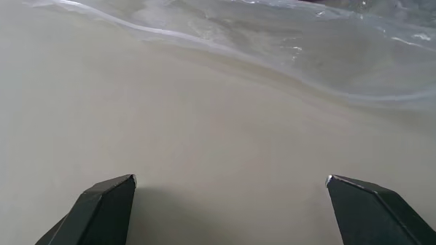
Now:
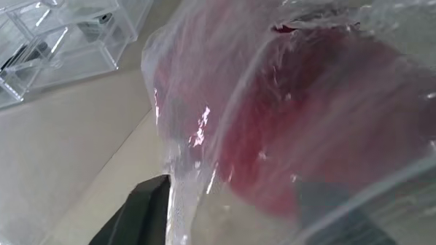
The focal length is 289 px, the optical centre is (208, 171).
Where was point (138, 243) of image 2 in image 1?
on the gripper
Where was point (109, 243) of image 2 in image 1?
on the gripper
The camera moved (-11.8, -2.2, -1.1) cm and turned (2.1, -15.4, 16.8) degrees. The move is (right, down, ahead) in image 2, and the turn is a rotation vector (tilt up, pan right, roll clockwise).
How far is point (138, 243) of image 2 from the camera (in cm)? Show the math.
In image 1: it moves with the camera, so can't triangulate
Estimated depth ≈ 6.5 cm
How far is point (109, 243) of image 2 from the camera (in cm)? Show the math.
In image 1: it moves with the camera, so can't triangulate
Estimated depth ≈ 6.6 cm
